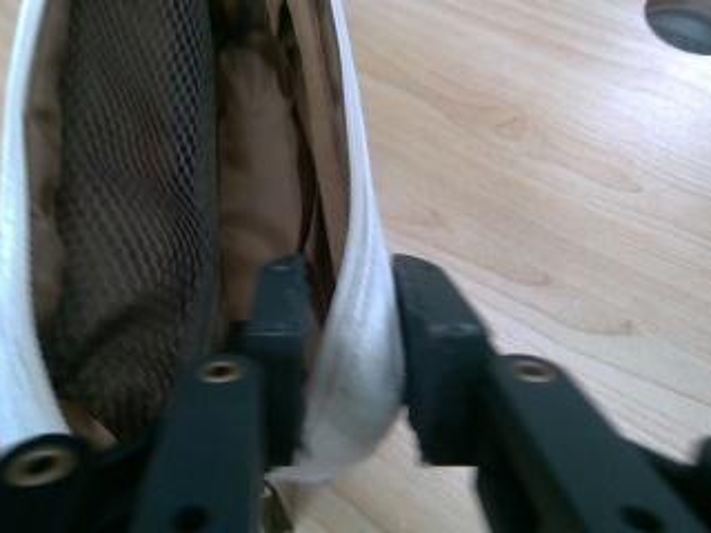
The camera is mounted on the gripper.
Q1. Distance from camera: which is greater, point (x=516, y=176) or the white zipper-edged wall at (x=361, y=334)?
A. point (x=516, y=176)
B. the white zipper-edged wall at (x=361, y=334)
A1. A

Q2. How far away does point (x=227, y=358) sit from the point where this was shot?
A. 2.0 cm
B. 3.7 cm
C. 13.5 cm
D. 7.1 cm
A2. D

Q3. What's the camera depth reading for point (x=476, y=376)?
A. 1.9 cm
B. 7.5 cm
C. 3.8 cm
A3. B

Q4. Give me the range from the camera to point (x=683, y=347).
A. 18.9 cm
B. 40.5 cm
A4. A

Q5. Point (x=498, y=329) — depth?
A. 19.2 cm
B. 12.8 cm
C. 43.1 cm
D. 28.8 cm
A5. A

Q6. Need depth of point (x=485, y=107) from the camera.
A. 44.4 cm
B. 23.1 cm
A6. B

